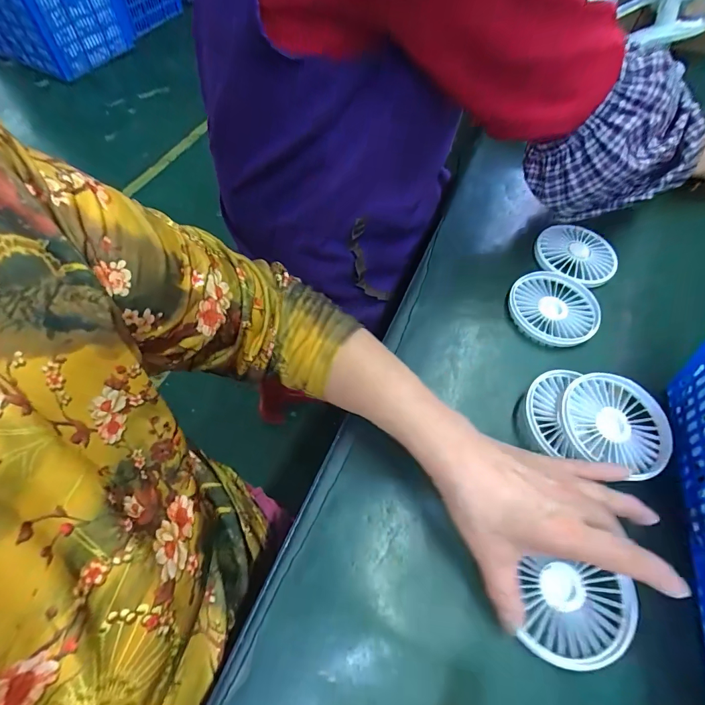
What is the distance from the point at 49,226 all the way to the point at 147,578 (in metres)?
0.170

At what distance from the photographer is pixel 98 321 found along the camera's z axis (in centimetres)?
17.4

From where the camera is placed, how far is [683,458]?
30.5 cm

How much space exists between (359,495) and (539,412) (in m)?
0.172

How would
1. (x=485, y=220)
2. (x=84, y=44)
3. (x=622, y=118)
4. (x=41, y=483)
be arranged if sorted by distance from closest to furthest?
(x=41, y=483)
(x=622, y=118)
(x=485, y=220)
(x=84, y=44)

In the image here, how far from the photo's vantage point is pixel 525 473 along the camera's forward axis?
0.797ft

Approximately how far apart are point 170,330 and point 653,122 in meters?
0.413

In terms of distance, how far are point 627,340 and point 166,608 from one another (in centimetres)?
45.6

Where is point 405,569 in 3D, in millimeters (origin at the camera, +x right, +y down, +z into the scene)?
(39, 160, 278)

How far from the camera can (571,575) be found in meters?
0.268

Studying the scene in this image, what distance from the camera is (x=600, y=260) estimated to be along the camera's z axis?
419 millimetres

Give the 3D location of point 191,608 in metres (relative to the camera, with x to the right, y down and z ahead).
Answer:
(-0.093, 0.149, 0.219)

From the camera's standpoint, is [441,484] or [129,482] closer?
[129,482]

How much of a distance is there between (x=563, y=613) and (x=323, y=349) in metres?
0.249

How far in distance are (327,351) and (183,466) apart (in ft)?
0.409

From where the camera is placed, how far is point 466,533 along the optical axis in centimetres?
24.5

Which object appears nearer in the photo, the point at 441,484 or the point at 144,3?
the point at 441,484

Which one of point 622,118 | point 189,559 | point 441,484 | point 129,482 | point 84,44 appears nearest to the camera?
point 129,482

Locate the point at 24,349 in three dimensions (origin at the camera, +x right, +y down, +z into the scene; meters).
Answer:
(-0.137, -0.001, 0.157)

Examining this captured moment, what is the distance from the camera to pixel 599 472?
273 mm

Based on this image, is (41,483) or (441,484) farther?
(441,484)

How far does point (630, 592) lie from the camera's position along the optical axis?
0.261m

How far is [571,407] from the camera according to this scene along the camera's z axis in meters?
0.323
